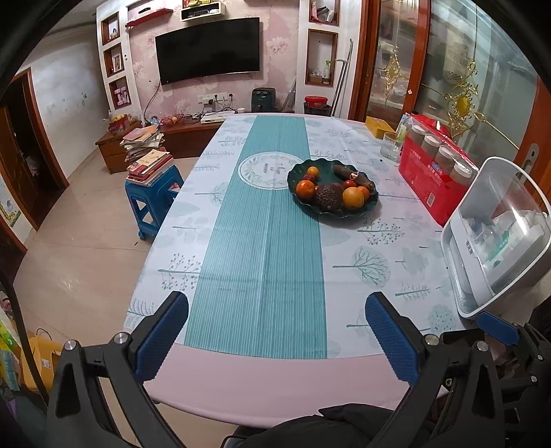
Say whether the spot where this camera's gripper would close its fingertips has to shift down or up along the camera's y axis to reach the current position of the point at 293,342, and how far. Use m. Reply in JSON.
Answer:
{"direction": "down", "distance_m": 0.135}

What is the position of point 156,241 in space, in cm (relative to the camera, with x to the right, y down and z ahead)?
(-26.5, 1.7, 42.4)

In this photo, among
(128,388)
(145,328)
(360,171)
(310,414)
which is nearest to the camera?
(128,388)

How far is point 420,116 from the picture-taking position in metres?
0.468

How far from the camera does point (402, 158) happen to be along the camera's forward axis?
0.584 m

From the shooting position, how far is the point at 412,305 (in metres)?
0.334

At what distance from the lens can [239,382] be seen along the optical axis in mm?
258

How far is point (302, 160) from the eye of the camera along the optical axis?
2.100 feet

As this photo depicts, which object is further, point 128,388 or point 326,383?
point 326,383

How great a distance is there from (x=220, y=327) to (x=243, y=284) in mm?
87

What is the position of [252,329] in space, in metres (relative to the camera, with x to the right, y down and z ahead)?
(-0.035, 0.153, 0.316)

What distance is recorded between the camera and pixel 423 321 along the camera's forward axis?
309 millimetres

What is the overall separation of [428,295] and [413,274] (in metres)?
0.060

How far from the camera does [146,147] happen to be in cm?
135.7

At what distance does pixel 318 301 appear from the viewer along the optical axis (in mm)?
349

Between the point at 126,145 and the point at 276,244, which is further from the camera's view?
the point at 126,145

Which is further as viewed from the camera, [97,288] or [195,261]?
[97,288]

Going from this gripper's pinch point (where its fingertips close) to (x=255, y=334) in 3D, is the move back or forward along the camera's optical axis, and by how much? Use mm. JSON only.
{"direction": "forward", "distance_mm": 180}

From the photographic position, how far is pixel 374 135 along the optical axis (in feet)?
2.687

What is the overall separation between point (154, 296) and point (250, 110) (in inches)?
84.80

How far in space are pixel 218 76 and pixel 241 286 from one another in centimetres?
222.6

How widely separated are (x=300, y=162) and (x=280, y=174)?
0.097m

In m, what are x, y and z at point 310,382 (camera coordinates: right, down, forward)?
(0.053, 0.222, 0.259)

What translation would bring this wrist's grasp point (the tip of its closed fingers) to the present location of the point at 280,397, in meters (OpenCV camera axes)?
(0.009, 0.205, 0.113)

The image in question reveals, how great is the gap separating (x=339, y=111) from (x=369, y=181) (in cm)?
164.3

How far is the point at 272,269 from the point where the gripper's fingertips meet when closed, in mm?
261

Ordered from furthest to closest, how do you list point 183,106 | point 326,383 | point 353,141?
point 183,106
point 353,141
point 326,383
